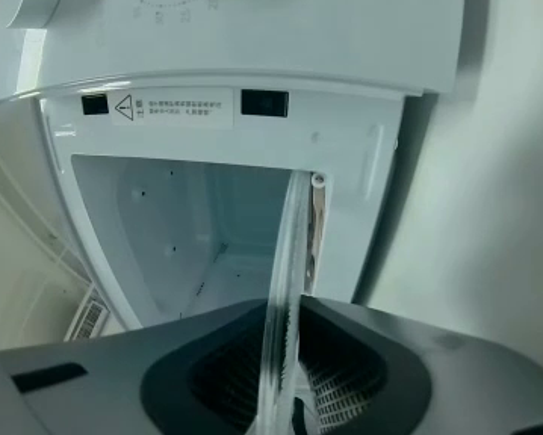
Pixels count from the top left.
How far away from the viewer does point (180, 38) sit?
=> I'd estimate 0.061 m.
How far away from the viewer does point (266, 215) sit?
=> I'd estimate 0.435 m.
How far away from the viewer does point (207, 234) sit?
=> I'd estimate 0.427 m.
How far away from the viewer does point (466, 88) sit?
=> I'd estimate 0.065 m.
